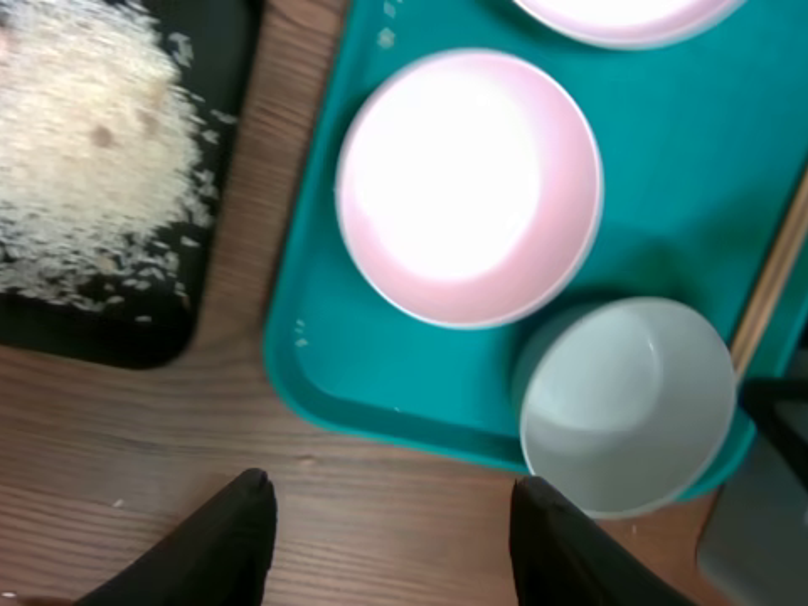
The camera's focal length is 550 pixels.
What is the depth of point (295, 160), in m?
0.274
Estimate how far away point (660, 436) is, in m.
0.319
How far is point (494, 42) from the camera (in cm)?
27.5
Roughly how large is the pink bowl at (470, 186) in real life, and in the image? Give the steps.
Real size ≈ 12.1 cm
Edges: (468, 51), (468, 327)
Size in the image = 327 - 51 = 276 px
